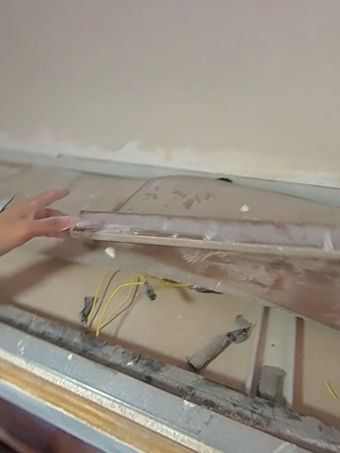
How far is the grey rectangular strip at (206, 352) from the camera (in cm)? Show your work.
Edge pixels: (191, 366), (228, 338)
True span ≈ 6.2 cm
Span in the image = √((228 - 191)² + (366 - 338)²) = 46 px
Focal length ≈ 270 px
Depth = focal length · true span / span in the image = 270 · 6.2 / 46 = 36.4 cm
